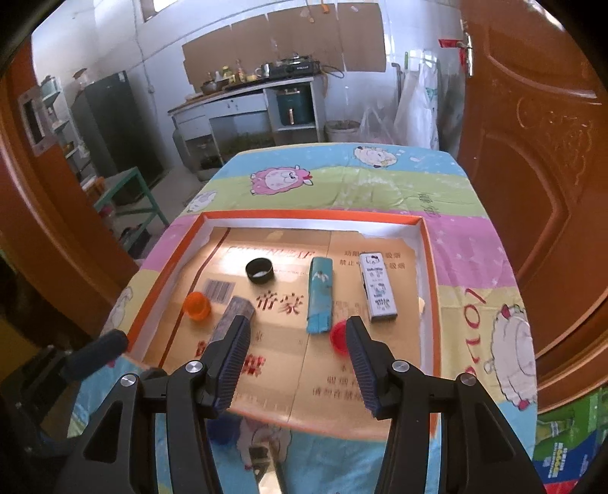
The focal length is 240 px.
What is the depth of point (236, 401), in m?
0.174
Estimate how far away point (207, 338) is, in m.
0.219
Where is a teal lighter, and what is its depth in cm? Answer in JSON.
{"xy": [322, 266], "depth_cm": 23.8}
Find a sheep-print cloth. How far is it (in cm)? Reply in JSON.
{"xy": [486, 340], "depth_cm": 16.7}
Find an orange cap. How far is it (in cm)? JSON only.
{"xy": [197, 306], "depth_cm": 23.0}
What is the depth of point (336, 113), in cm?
165.5
